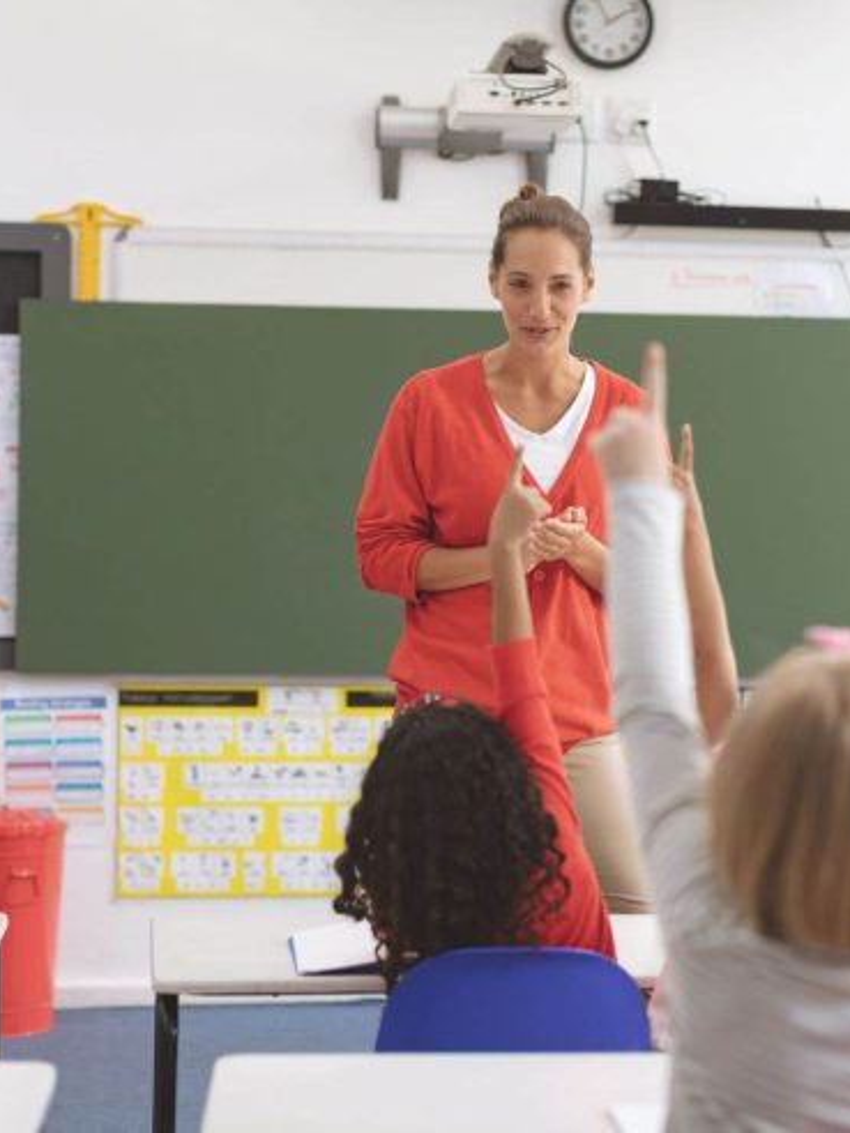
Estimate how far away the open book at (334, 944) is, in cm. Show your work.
Edges: (289, 952), (378, 944)
True size ≈ 11.7 cm
Size in pixels = √((378 - 289)² + (952 - 944)²) = 89 px
Focal length ≈ 1840 px
Distance = focal length · true size / size in pixels = 1840 · 11.7 / 89 = 241.9 cm
